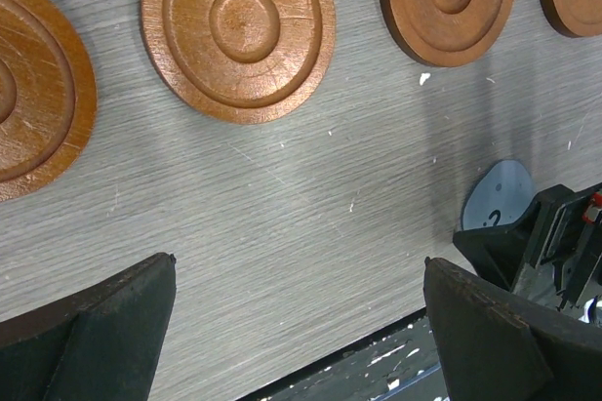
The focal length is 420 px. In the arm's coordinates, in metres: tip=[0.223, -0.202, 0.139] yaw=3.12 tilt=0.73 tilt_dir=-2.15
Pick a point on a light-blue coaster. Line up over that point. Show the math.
Light-blue coaster: at (501, 193)
Spot straight below the gripper: (213, 190)
Offset right in the image ≈ 0.251 m
Offset up in the image ≈ -0.026 m
Image right, in the arm's axes = (cos(yaw), sin(yaw)) = (cos(3.12), sin(3.12)) = (-1.000, 0.022)
Image up, in the arm's axes = (-sin(yaw), cos(yaw)) = (-0.022, -1.000)
Move = offset right * image right + offset up * image up = 0.251 * (-1.000, 0.022) + (-0.026) * (-0.022, -1.000) = (-0.250, 0.032) m
Target = tip + move = (0.223, -0.202) + (-0.250, 0.032) = (-0.027, -0.170) m
Distance to move = sqrt((-0.250)^2 + 0.032^2) = 0.252 m
Lined up already (within 0.02 m)? 0.252 >= 0.02, so no
